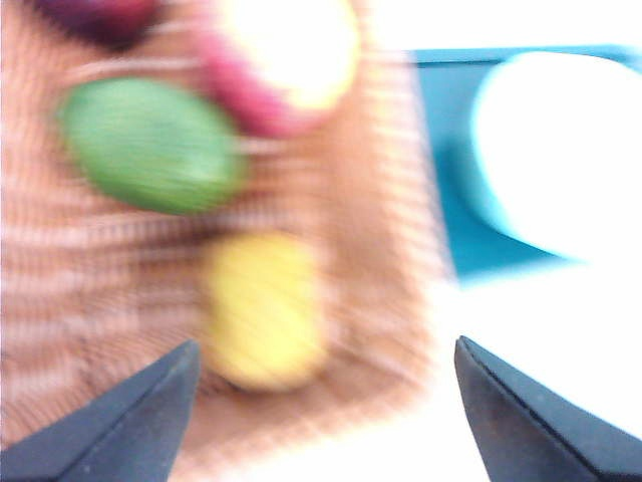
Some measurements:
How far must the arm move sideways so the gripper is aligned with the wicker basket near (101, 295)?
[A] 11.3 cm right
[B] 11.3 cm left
B
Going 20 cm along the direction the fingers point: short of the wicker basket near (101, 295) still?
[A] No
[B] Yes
A
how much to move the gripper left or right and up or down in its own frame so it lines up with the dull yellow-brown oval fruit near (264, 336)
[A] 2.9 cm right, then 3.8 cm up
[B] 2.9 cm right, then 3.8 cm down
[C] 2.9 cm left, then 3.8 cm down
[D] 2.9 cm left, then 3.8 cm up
C
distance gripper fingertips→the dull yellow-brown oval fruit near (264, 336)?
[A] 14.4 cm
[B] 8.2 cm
B
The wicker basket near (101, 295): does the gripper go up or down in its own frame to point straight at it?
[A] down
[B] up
A
